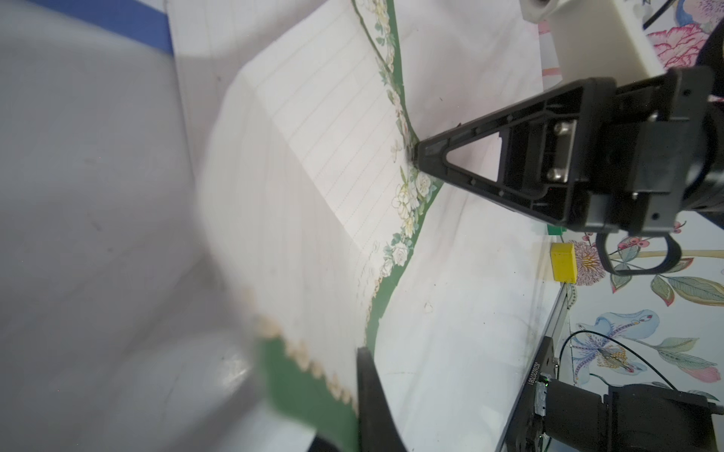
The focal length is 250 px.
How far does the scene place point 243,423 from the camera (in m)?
0.089

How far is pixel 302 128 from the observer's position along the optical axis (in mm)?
101

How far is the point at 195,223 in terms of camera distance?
7.9cm

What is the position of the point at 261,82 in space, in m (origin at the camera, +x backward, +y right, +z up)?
(-0.089, -0.034, 0.046)

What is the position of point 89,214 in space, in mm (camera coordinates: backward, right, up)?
(-63, -67, 1)

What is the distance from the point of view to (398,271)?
0.490ft

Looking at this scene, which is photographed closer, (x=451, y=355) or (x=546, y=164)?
(x=546, y=164)

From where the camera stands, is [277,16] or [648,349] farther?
[648,349]

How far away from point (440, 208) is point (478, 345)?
13.0 cm

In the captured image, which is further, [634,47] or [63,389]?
[634,47]

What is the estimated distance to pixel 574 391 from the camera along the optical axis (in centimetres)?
30.4

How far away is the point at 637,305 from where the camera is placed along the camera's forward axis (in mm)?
479

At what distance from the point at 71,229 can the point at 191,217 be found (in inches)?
0.98

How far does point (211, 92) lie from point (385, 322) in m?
0.126

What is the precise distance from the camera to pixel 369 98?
5.18 inches

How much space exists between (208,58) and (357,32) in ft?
0.252

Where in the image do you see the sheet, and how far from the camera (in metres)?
(313, 164), 0.105 metres

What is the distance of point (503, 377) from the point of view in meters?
0.270
